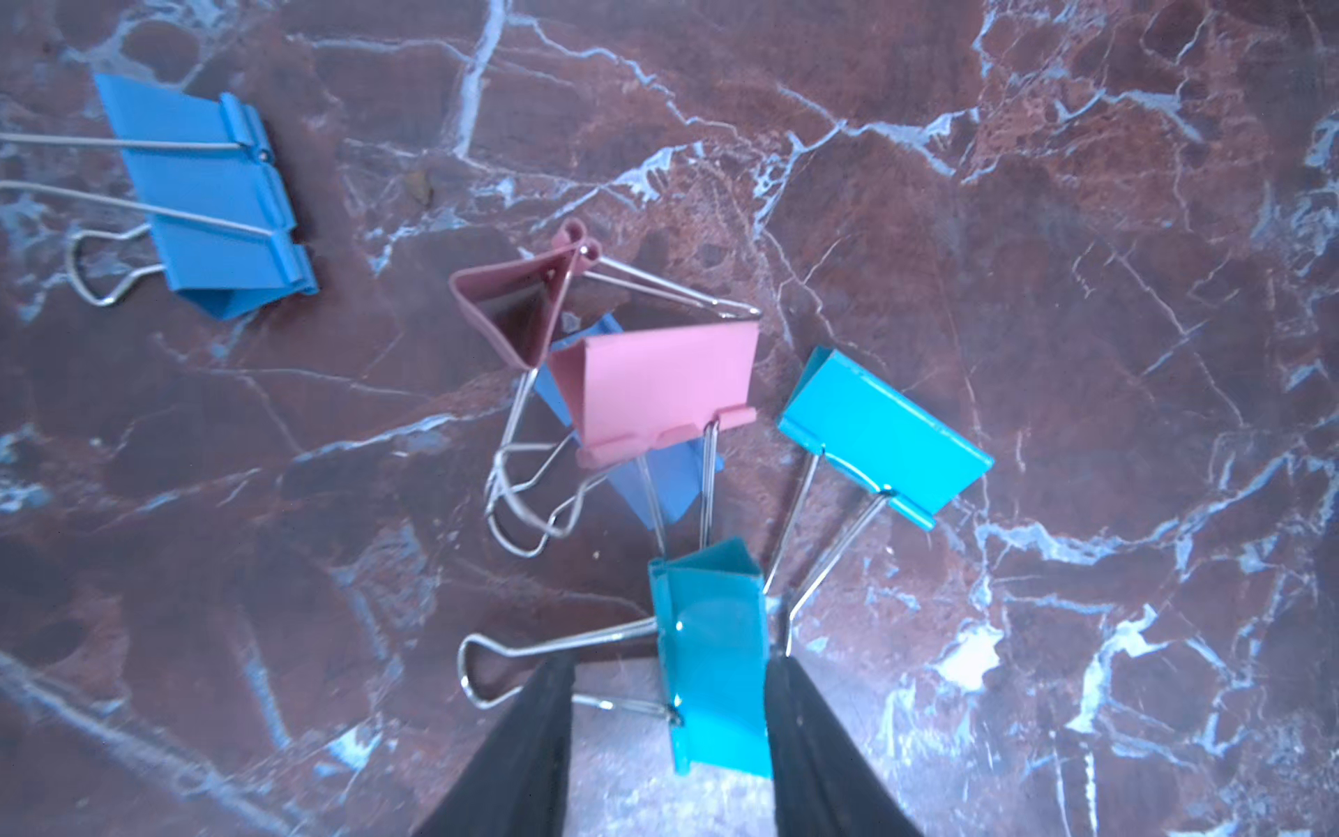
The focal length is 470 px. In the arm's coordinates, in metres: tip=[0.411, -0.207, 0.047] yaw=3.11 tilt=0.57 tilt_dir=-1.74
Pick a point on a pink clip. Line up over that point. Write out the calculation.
Pink clip: pixel (644, 385)
Where the gripper would land: (661, 651)
Offset right in the picture ≈ -0.005 m
Offset up in the picture ≈ 0.057 m
Picture right, in the arm's axes = (cos(yaw), sin(yaw)) = (cos(3.11), sin(3.11)) = (-1.000, 0.032)
Picture up, in the arm's axes = (-sin(yaw), cos(yaw)) = (-0.032, -1.000)
Move = offset right × picture right + offset up × picture up = -0.005 × (-1.000, 0.032) + 0.057 × (-0.032, -1.000) = (0.003, -0.057) m
Target = tip + move = (0.411, -0.207) + (0.003, -0.057) = (0.414, -0.264) m
Length of the move = √(0.003² + (-0.057)²) = 0.057 m
Lined up already (within 0.02 m)? 0.057 ≥ 0.02, so no
